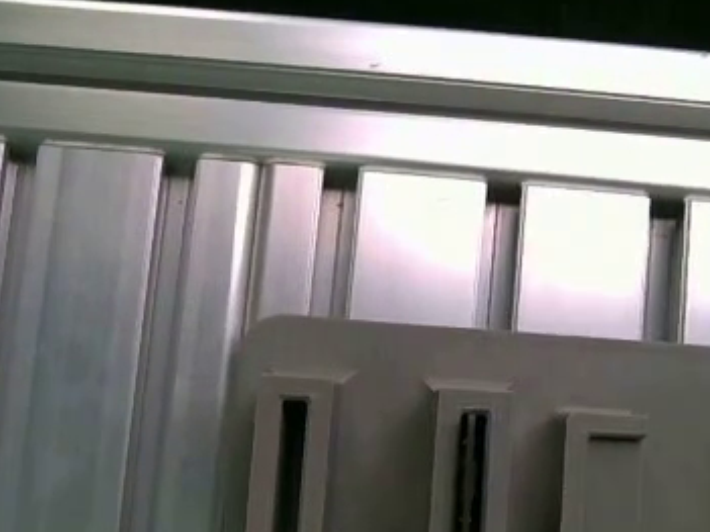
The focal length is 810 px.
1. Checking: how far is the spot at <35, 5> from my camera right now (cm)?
The spot at <35, 5> lies at roughly 20.0 centimeters from the camera.
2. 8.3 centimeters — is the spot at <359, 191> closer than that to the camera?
No
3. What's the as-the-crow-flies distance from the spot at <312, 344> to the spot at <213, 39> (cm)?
The real-world distance between the spot at <312, 344> and the spot at <213, 39> is approximately 7.8 centimeters.
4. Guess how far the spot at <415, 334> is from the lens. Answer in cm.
The camera sees the spot at <415, 334> at a depth of 18.3 centimeters.
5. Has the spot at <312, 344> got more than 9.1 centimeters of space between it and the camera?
Yes
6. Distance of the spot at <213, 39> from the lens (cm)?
By my estimate, the spot at <213, 39> is 19.8 centimeters from the camera.
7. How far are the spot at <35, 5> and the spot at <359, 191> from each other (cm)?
The real-world distance between the spot at <35, 5> and the spot at <359, 191> is approximately 9.0 centimeters.
